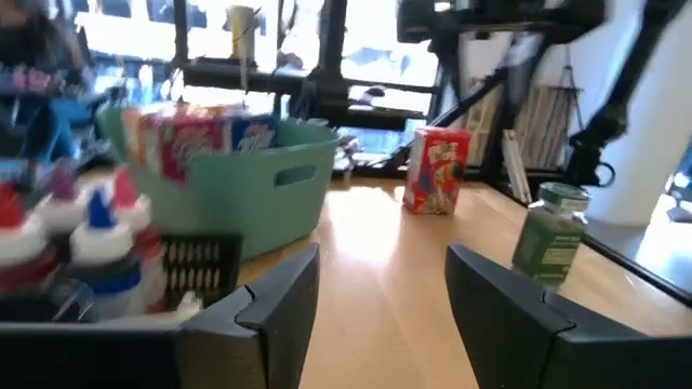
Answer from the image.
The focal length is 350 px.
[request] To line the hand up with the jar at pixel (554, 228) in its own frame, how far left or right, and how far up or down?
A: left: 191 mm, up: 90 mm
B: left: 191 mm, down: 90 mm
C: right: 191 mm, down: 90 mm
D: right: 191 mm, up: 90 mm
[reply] C
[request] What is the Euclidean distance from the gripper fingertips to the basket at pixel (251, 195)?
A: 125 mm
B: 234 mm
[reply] B
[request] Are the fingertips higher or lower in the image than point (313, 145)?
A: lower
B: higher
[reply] A
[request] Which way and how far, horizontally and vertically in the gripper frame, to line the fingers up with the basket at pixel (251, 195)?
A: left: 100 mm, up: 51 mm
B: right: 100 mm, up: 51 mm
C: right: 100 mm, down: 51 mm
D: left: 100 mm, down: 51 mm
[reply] D
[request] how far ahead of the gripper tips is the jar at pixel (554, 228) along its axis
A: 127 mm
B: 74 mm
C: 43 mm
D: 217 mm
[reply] D
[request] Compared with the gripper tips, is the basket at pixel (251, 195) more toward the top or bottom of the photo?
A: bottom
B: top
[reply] B
